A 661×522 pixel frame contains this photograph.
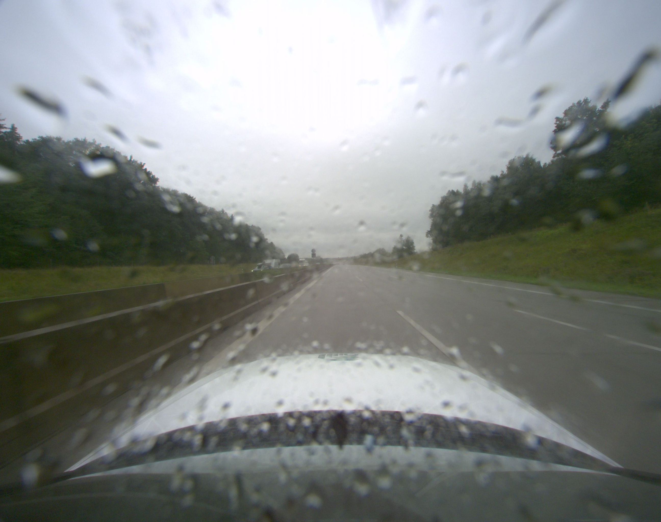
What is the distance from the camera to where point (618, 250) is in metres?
16.7

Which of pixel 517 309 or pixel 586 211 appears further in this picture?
pixel 586 211

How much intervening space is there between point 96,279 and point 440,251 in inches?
2153

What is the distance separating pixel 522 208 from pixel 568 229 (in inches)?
883

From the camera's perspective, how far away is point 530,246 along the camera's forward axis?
26.9 m

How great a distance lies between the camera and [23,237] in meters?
30.6

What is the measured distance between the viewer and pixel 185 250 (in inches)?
2685

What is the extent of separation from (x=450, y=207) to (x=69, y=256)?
82118 mm

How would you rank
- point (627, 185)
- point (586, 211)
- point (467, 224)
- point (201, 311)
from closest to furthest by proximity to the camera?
point (201, 311), point (627, 185), point (586, 211), point (467, 224)

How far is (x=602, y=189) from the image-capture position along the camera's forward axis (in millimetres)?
30158

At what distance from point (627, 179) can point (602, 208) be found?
360 centimetres

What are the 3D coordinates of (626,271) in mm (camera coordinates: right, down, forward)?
(16357, 681, 13858)

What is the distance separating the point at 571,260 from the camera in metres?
18.8

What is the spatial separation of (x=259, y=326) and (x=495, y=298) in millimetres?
8735

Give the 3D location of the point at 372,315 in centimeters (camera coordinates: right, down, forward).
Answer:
(106, 156, 704)

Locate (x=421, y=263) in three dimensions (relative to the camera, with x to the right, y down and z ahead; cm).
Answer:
(1753, 80, 5043)

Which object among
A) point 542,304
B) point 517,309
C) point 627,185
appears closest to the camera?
point 517,309

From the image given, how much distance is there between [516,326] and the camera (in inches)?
222

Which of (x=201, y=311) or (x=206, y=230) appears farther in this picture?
(x=206, y=230)

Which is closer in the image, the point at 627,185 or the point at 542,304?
the point at 542,304

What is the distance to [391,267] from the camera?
5678 cm

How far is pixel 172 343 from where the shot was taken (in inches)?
150

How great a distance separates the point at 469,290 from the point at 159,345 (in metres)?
12.5
